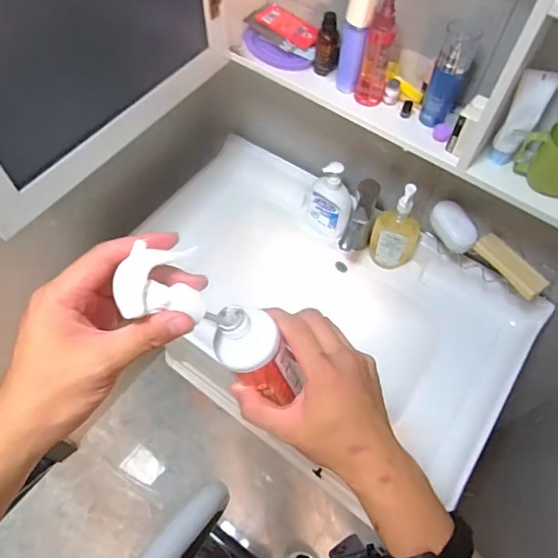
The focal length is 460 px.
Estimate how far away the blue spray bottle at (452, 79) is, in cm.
67.1
